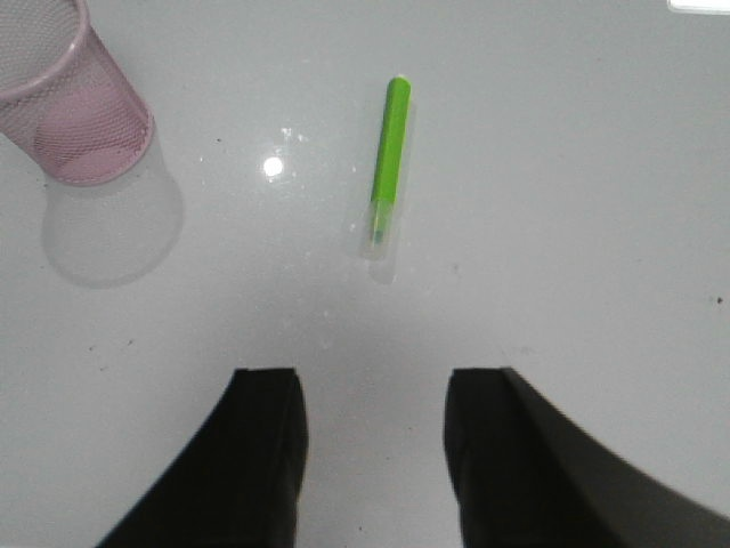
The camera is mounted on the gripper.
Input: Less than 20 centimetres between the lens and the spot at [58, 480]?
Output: No.
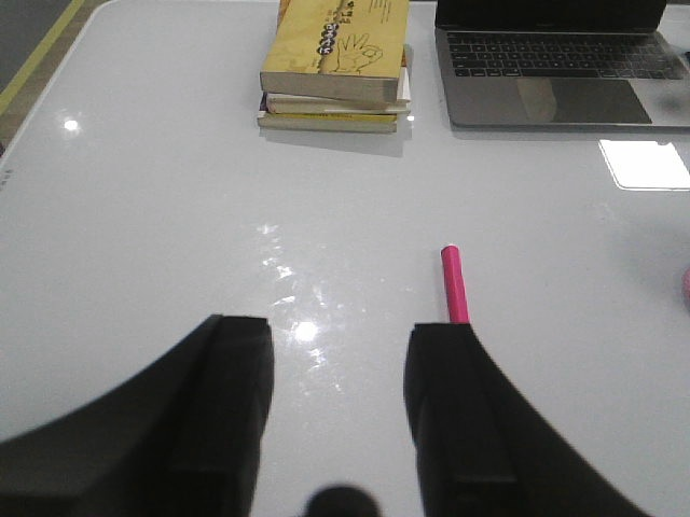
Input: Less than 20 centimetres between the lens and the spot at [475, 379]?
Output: Yes.
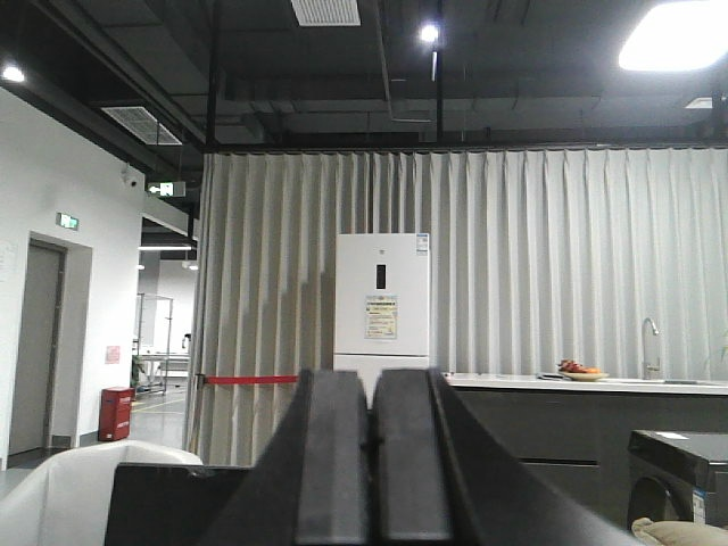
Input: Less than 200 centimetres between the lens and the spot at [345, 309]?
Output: No.
